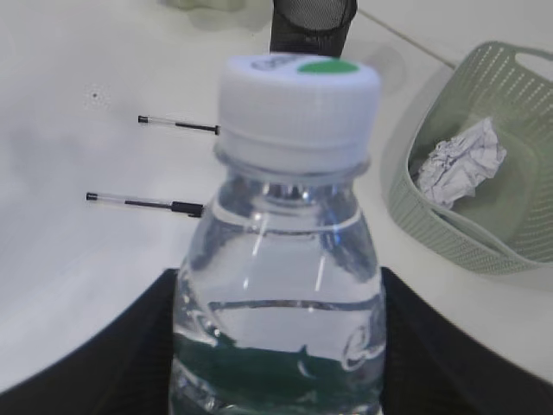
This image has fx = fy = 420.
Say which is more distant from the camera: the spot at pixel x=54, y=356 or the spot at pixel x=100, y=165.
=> the spot at pixel x=100, y=165
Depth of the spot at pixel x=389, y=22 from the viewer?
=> about 549 millimeters
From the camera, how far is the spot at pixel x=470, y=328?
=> about 393 millimeters
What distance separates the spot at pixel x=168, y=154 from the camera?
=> about 450 millimeters
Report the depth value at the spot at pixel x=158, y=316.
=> about 91 millimeters
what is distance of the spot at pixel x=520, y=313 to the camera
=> about 401 millimeters
